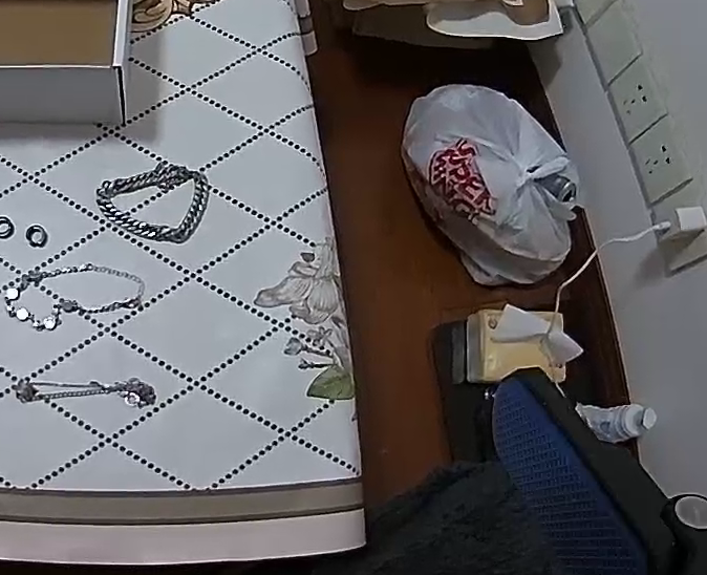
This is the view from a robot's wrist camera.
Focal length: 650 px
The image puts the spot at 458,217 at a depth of 83.2 centimeters.
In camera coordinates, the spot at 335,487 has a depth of 38.7 centimeters.
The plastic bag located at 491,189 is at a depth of 78.4 centimeters.
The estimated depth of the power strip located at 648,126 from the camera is 77.5 centimeters.
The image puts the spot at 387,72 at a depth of 100.2 centimeters.
